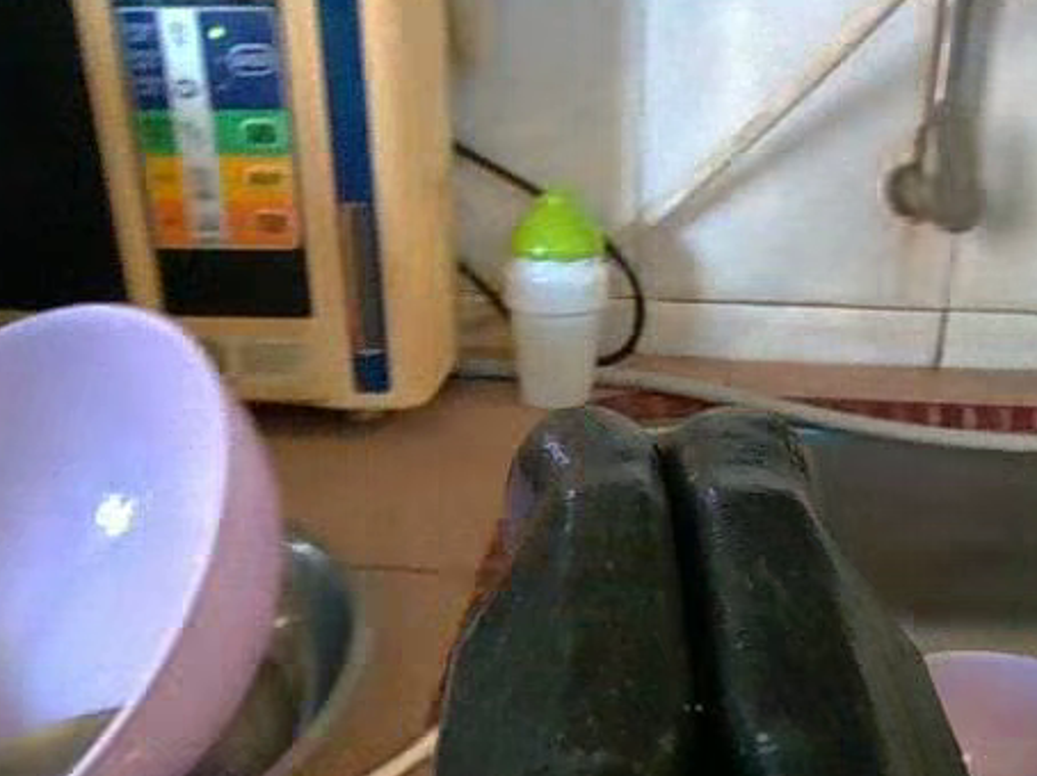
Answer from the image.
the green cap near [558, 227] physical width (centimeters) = 4
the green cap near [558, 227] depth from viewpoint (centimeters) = 46
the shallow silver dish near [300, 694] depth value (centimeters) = 24
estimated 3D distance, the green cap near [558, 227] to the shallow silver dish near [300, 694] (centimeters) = 28
